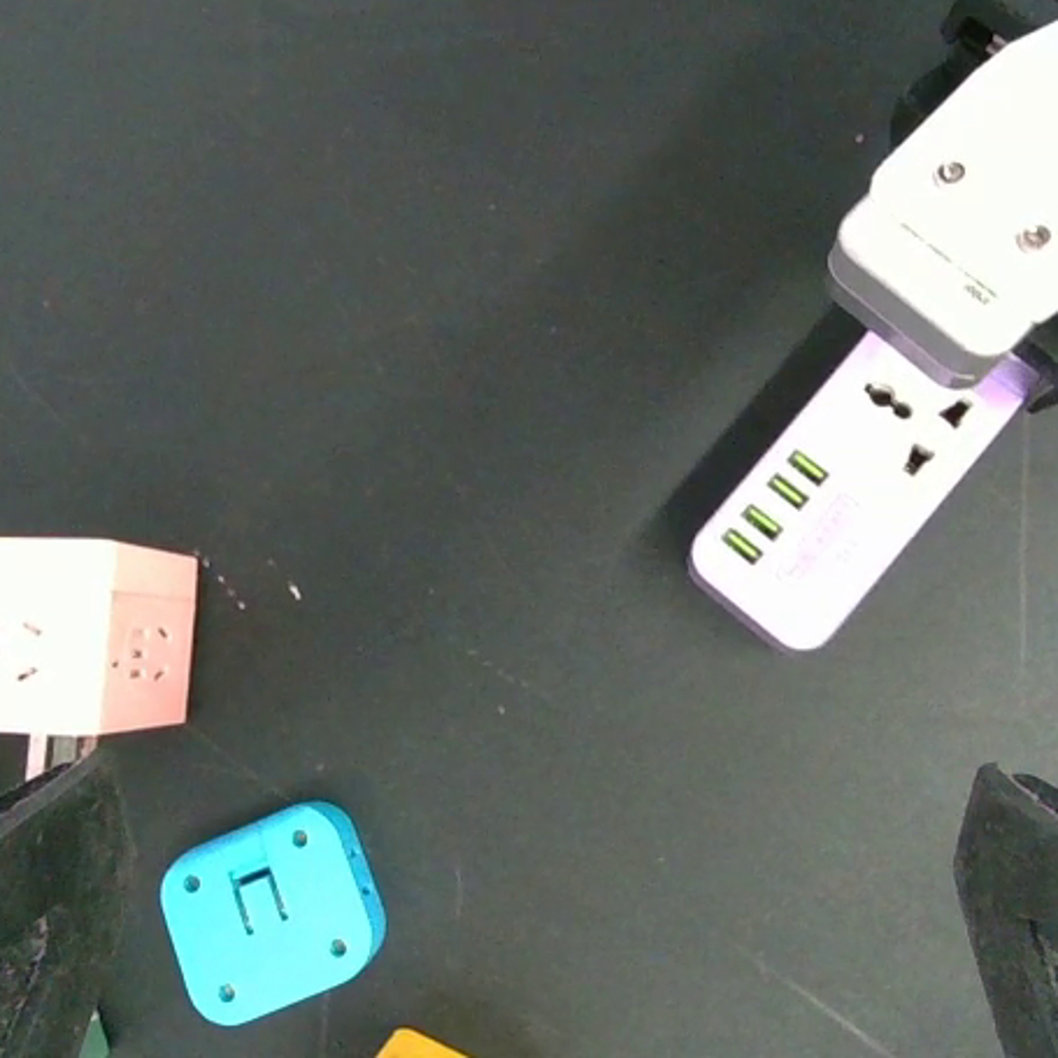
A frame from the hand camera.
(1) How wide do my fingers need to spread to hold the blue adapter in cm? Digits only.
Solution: 6.7
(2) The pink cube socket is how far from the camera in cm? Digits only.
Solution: 27.1
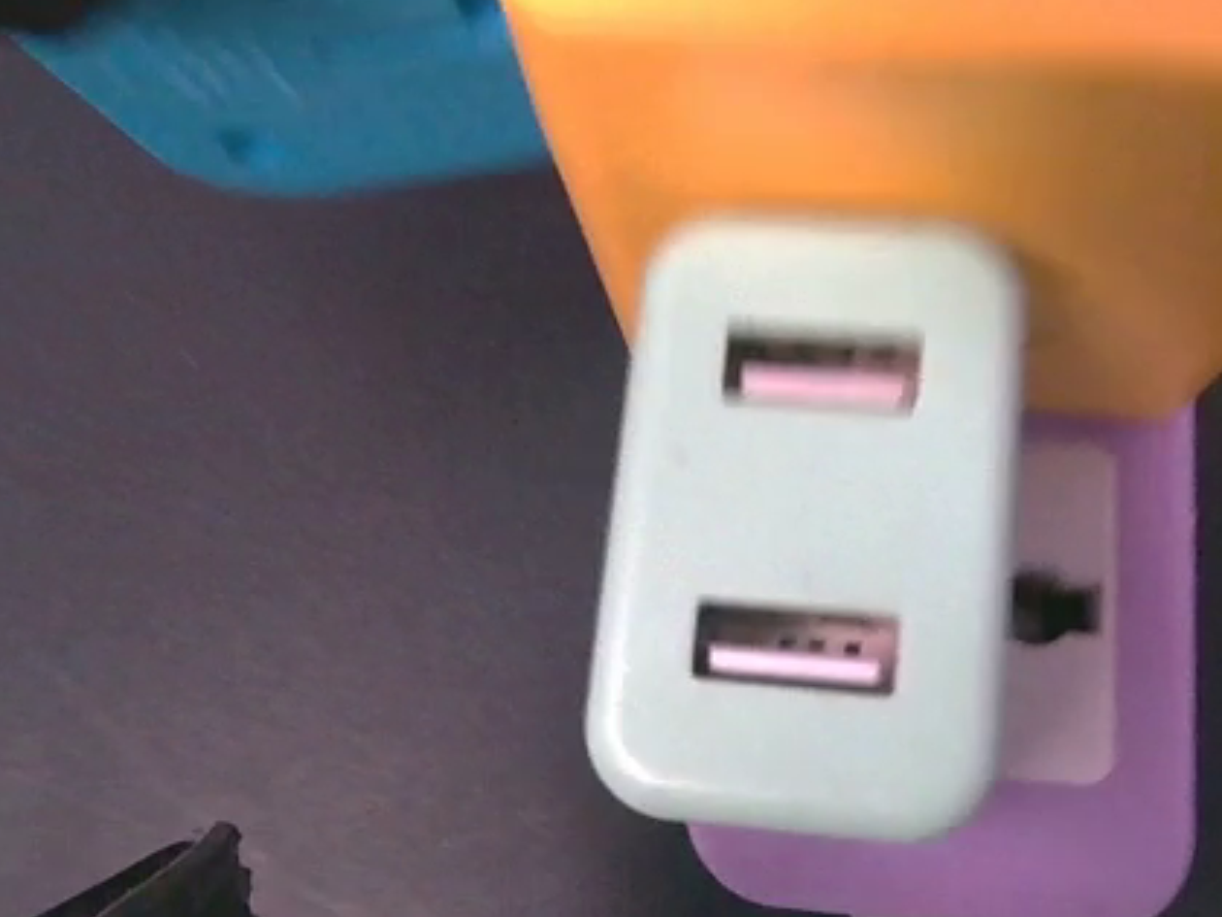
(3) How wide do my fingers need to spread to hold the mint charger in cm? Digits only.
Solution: 2.4
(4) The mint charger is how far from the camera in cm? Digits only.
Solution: 6.8
